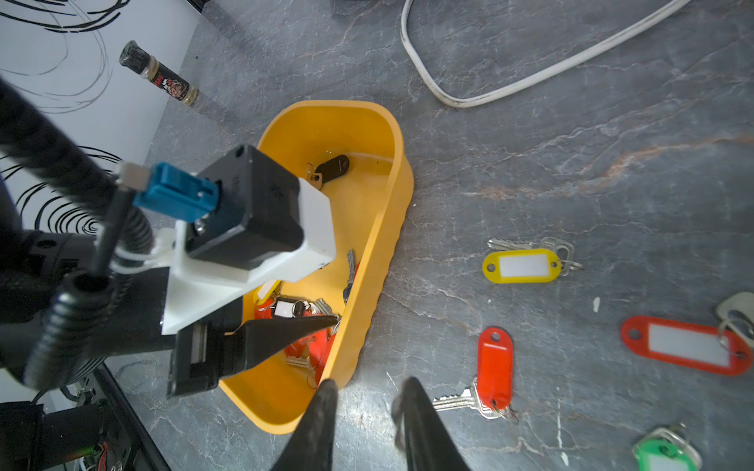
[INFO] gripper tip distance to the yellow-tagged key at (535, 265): 5.8 inches.
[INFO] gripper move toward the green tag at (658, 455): Right 5.9 inches, down 2.8 inches and forward 0.6 inches.
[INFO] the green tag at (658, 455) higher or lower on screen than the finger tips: Lower.
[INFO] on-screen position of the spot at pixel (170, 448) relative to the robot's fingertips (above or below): Below.
